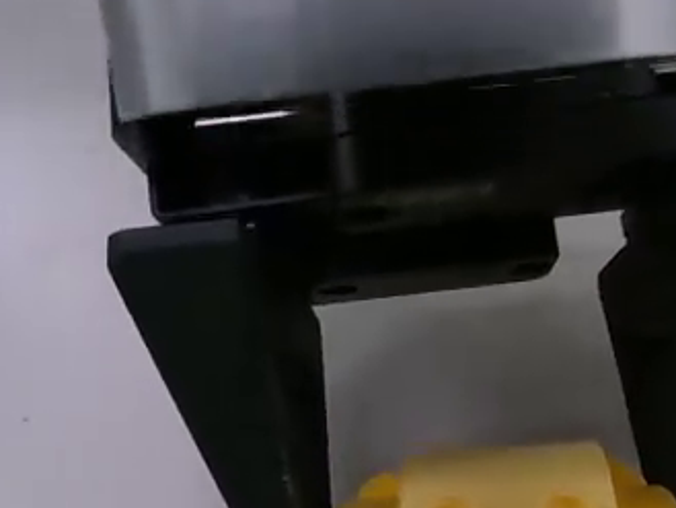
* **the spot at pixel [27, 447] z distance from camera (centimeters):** 18
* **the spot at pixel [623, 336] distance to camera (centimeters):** 14
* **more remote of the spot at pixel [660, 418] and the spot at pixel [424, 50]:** spot at pixel [660, 418]
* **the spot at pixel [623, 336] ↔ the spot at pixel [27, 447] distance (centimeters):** 13
